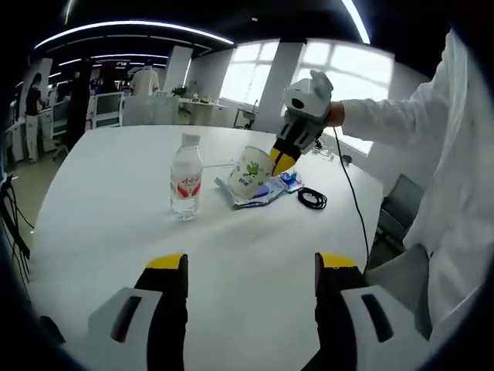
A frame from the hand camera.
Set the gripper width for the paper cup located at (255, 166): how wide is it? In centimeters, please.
5.9 centimeters
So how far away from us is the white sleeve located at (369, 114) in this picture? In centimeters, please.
24.1 centimeters
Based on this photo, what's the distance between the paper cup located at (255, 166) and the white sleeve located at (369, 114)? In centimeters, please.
25.7 centimeters
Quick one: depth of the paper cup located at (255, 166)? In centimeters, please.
27.1 centimeters
